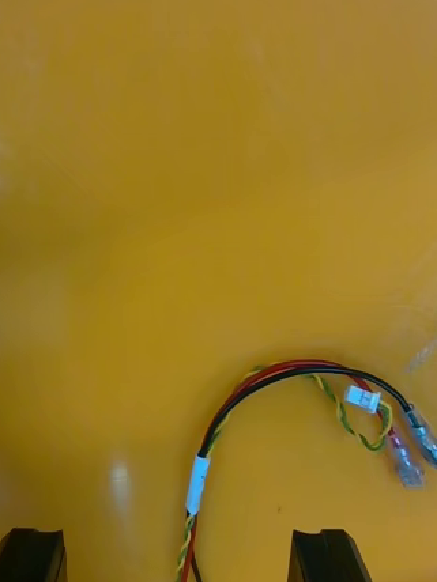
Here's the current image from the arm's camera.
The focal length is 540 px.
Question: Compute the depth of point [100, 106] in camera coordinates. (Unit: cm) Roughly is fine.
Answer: 13

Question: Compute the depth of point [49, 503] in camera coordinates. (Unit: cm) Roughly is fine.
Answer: 18

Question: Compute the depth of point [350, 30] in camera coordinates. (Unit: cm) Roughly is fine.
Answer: 12

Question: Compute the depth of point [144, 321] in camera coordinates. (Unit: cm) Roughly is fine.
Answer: 15

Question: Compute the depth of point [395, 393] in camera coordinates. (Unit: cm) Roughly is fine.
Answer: 16

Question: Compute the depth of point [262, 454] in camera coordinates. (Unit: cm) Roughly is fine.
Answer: 17

